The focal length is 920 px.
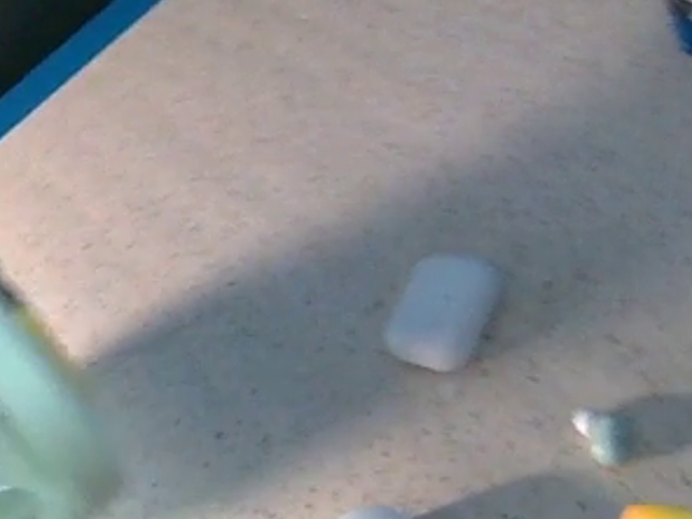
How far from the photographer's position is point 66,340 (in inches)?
21.47

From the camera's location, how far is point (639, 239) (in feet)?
1.465

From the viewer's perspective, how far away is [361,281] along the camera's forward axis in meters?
0.493

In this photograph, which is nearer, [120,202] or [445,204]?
[445,204]

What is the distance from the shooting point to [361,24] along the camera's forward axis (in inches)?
24.95

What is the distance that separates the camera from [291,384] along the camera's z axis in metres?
0.467

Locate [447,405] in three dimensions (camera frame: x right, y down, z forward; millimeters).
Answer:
(46, 66, 429)

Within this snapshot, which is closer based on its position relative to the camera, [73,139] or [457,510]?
[457,510]

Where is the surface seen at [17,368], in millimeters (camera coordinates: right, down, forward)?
(-52, 17, 141)

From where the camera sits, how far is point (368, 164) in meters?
0.545

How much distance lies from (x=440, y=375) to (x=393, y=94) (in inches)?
8.20

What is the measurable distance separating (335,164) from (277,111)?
0.079 metres

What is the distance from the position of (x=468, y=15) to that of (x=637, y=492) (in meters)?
0.334

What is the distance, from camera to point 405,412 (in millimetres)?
435

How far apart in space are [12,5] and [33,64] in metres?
0.057

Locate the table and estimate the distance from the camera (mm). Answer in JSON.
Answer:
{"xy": [489, 66], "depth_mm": 558}

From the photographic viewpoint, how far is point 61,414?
0.141 m
